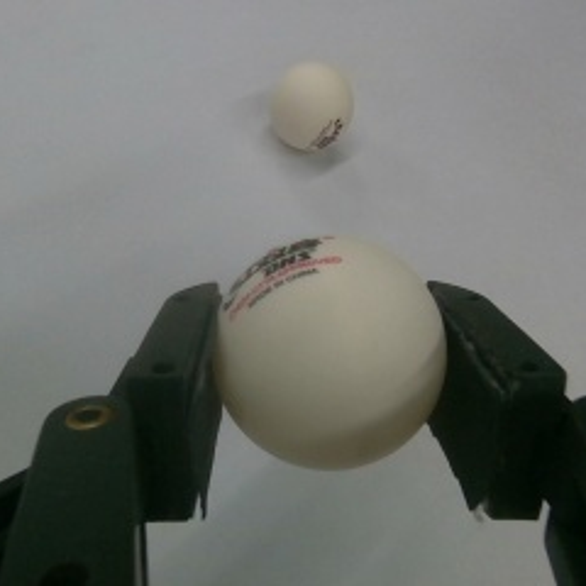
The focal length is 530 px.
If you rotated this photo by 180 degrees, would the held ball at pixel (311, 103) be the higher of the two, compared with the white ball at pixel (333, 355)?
no
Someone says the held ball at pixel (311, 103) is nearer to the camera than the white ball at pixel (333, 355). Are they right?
no
